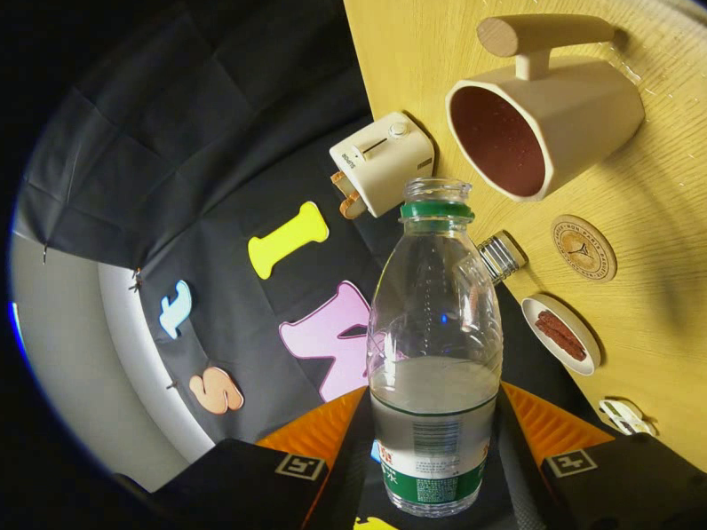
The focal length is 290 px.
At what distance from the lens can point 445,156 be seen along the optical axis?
19.16 inches

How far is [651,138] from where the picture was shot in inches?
3.87

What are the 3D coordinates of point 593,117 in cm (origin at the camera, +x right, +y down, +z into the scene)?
(11.3, -9.1, 9.2)

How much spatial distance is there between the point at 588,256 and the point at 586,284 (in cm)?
7.7

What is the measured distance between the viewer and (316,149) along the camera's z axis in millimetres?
994

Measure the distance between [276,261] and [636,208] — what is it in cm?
91.9

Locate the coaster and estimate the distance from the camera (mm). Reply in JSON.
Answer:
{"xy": [583, 249], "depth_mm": 261}

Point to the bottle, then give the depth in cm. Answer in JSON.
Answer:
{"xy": [433, 355], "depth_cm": 10.2}

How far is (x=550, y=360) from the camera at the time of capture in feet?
1.91

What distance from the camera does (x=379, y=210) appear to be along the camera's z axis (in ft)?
1.94

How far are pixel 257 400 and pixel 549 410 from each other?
1.00 meters

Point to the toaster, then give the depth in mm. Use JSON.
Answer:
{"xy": [382, 161], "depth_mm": 468}

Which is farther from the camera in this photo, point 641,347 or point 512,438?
point 641,347

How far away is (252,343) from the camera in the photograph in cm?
90.9

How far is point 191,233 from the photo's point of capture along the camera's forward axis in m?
1.15

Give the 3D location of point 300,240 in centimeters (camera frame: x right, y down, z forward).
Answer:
(-17.1, -8.9, 91.7)

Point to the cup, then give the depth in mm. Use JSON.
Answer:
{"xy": [547, 122], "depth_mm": 92}

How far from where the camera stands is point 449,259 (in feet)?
0.36

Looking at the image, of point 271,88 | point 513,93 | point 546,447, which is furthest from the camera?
point 271,88

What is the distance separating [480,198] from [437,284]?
44.4cm

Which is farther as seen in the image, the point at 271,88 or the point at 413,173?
the point at 271,88

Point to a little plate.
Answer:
[564, 335]
